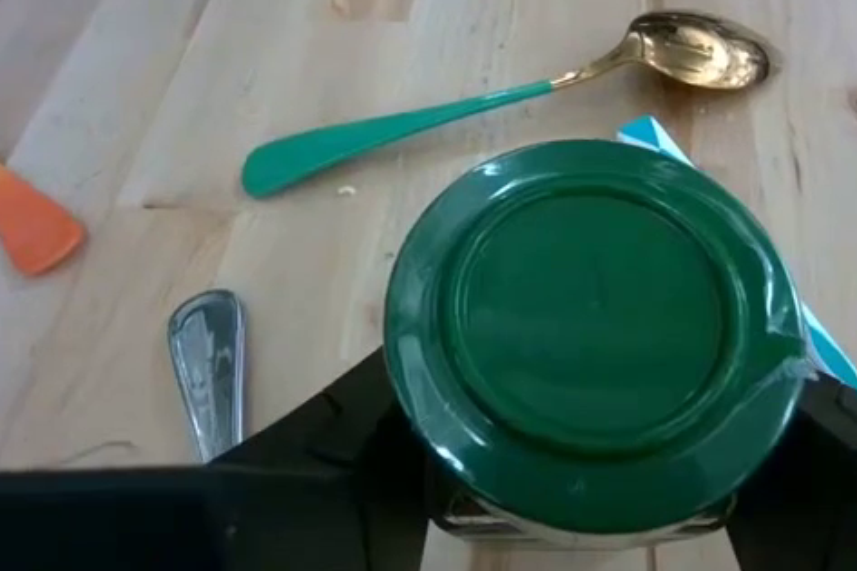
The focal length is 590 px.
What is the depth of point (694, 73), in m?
0.20
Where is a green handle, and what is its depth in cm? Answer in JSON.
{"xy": [488, 96], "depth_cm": 20.5}
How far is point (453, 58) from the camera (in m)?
0.23
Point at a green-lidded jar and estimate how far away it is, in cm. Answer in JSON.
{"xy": [593, 323], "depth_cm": 6.2}
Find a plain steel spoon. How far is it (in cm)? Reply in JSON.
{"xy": [207, 359], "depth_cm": 16.7}
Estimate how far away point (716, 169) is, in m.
0.20
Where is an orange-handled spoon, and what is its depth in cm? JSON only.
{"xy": [15, 216], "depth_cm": 19.5}
